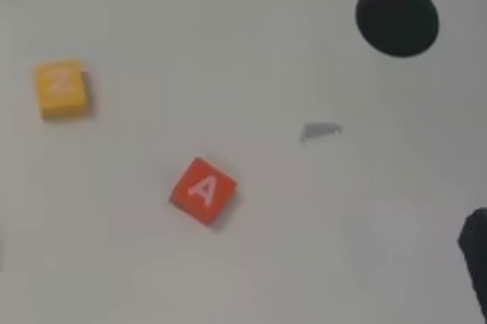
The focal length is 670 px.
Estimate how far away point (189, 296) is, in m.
0.401
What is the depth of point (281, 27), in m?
0.448
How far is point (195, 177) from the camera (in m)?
0.401
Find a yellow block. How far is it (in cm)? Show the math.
Position in the image: (58, 78)
Opposite edges: (57, 62), (66, 114)
Size in pixels = sqrt((66 - 57)^2 + (114 - 62)^2) = 53 px
Physical size: about 3.4 cm
Depth = focal length * physical size / size in pixels = 670 * 3.4 / 53 = 43.0 cm
